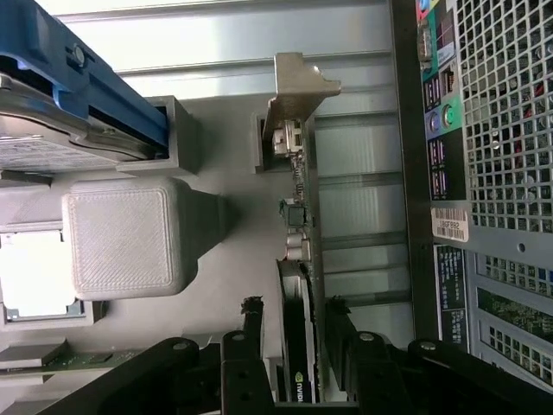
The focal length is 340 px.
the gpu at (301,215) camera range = 14.8 cm
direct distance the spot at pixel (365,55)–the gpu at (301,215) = 13.6 cm
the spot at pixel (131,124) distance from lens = 13.6 cm
